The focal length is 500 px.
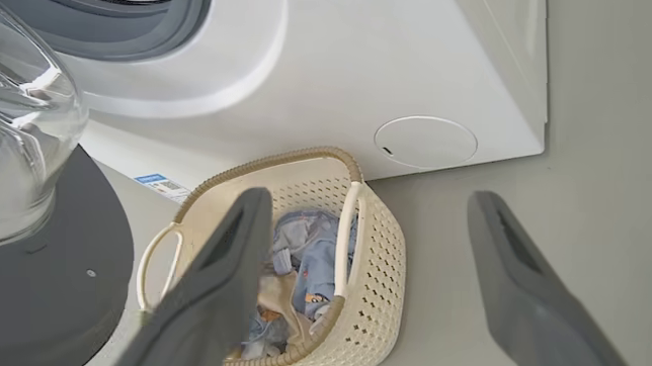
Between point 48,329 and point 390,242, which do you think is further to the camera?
point 390,242

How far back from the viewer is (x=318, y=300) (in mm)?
484

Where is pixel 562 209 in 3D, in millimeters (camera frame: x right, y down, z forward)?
(217, 25, 461)

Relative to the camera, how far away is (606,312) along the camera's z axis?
403 mm

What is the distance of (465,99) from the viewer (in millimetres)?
422

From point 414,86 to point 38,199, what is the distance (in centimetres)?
29.2

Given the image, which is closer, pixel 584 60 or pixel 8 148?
pixel 8 148

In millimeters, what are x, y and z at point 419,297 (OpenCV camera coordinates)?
(93, 111, 513)

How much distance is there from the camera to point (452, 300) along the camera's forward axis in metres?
0.49

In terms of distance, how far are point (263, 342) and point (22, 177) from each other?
27.9 centimetres

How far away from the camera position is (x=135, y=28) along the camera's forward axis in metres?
0.48

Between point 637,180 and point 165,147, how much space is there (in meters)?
0.51

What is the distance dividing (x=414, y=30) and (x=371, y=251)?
7.72 inches

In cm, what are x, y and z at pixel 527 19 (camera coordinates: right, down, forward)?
(20.3, -16.4, 48.5)

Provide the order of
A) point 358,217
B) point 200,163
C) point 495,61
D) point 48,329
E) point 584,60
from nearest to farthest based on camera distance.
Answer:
point 48,329
point 495,61
point 358,217
point 584,60
point 200,163

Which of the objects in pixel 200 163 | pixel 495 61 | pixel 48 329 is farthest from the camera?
pixel 200 163

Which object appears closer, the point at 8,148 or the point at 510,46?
the point at 8,148

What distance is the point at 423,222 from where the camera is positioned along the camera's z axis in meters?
0.55

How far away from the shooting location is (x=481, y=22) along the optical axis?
36.8cm

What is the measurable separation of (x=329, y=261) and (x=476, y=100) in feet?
0.65

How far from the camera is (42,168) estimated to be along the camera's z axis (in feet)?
1.13

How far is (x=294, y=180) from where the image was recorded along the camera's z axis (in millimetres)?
574
